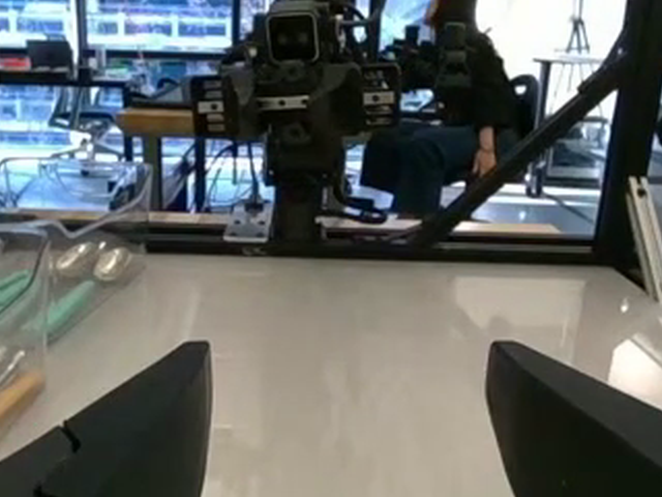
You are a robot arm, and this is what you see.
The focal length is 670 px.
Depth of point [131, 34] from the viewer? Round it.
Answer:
Approx. 410 cm
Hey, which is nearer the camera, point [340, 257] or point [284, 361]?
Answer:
Point [284, 361]
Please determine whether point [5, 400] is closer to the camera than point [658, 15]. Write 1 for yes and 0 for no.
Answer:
1
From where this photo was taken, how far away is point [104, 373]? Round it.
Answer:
Approx. 49 cm
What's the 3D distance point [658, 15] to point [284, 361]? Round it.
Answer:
Approx. 54 cm
